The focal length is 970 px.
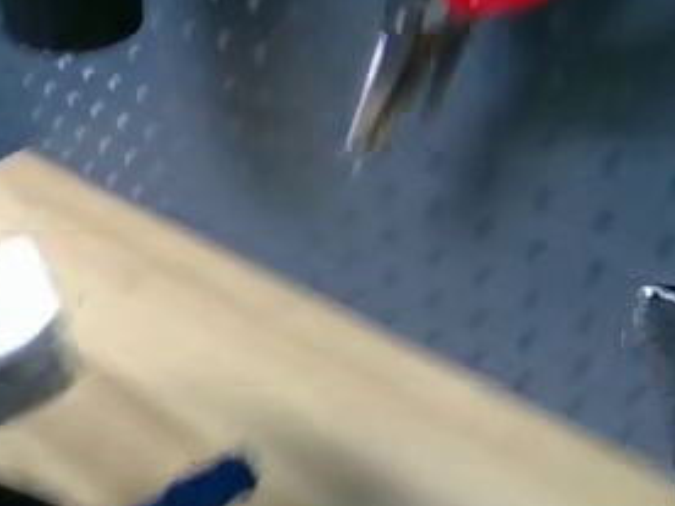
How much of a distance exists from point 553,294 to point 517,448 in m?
0.07

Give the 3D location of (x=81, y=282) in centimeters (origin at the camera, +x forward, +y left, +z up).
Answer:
(52.0, 14.3, -1.6)

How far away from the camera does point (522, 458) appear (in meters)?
0.40

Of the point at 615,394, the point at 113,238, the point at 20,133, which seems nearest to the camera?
the point at 615,394

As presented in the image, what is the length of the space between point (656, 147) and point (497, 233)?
9.2 centimetres

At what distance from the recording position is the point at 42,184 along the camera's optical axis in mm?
602

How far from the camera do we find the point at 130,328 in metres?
0.49

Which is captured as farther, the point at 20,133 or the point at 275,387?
the point at 20,133

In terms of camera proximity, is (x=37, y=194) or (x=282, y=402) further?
(x=37, y=194)

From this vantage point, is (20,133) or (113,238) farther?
(20,133)

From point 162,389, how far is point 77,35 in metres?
0.17

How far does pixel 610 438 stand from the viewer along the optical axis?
443mm

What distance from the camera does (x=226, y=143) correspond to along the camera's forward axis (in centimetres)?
51.4

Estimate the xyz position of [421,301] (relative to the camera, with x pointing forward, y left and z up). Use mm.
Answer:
(481, -40, -24)

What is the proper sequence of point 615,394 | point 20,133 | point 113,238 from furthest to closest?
point 20,133, point 113,238, point 615,394

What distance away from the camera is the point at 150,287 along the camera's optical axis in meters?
0.51

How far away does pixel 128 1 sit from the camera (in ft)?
1.25

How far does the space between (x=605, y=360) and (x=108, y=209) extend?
1.000 ft

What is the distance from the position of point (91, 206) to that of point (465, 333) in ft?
0.81

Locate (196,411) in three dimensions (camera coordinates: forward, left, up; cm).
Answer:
(43.8, 6.6, -7.4)

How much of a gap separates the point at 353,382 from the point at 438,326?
6.3 centimetres

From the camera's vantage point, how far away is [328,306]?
0.48 meters

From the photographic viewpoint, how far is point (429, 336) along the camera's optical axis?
49.0 cm
